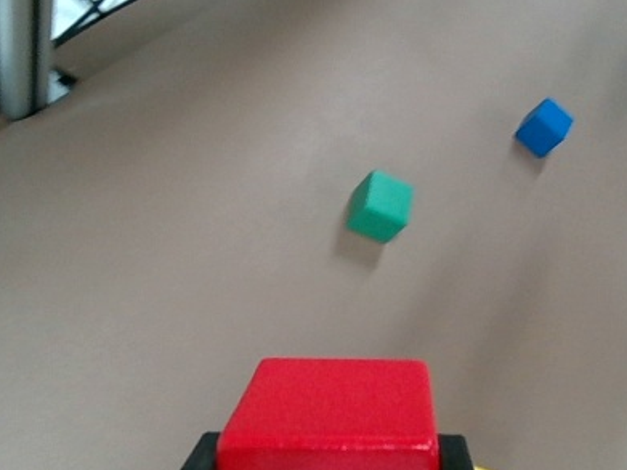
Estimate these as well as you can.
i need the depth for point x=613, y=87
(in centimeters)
99.4 cm.

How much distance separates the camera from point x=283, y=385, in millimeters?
166 mm.

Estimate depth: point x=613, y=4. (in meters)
1.118 m.

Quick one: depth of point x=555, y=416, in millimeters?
666 mm.

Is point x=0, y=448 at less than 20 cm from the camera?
No.

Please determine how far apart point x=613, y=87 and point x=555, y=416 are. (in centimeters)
60.3 cm.

